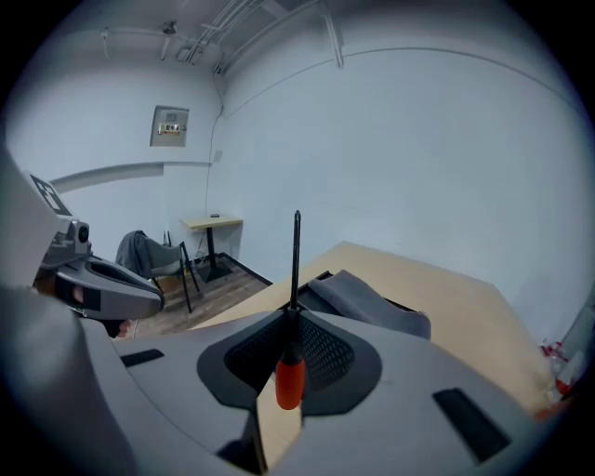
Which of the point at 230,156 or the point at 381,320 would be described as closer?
the point at 381,320

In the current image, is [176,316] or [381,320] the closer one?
[381,320]

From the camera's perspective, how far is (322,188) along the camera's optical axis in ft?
3.032

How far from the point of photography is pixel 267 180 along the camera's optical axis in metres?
1.201

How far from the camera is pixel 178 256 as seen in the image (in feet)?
3.150

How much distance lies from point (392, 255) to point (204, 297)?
1698 millimetres

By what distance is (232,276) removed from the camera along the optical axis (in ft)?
5.444

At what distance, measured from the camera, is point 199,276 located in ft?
5.176

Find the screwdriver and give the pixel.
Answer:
(290, 372)

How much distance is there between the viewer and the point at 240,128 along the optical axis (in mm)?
1257

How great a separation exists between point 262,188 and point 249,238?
1.947ft

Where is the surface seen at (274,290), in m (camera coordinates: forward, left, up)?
(0.404, 0.070, -0.154)

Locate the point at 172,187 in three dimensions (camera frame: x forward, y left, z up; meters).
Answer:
(1.354, 1.570, 0.650)

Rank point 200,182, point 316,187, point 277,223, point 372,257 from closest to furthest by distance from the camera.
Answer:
point 372,257, point 316,187, point 277,223, point 200,182

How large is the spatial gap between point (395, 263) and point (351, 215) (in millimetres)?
390

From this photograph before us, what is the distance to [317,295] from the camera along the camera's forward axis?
0.938ft

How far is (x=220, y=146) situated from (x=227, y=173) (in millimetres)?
429

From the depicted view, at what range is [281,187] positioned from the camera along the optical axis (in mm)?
1129
